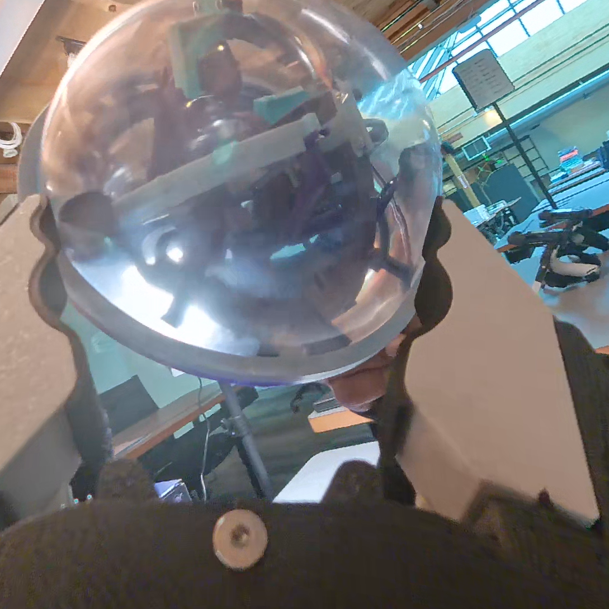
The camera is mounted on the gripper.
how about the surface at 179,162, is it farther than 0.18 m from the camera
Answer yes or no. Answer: no
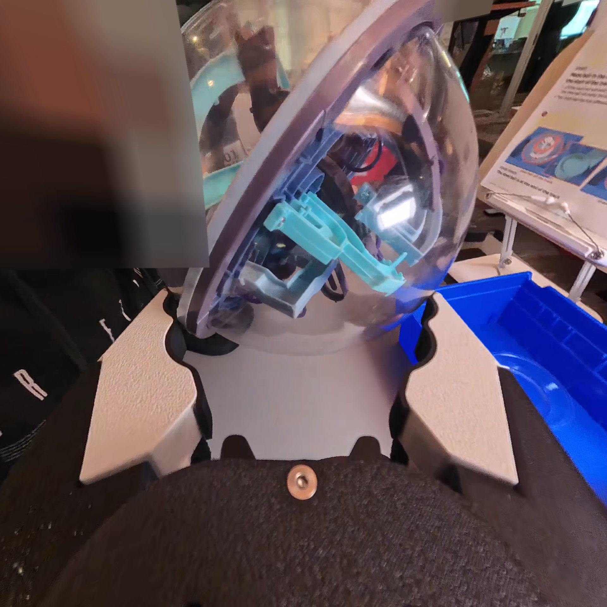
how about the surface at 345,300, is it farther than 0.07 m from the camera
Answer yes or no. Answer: yes
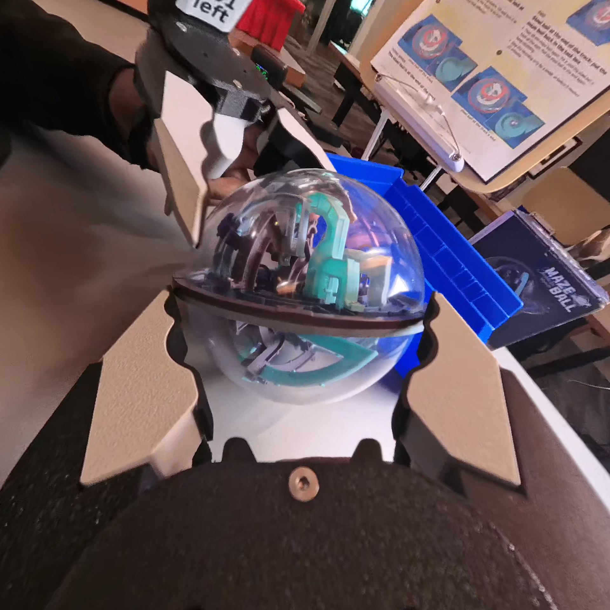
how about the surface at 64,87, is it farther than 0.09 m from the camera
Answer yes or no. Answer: yes
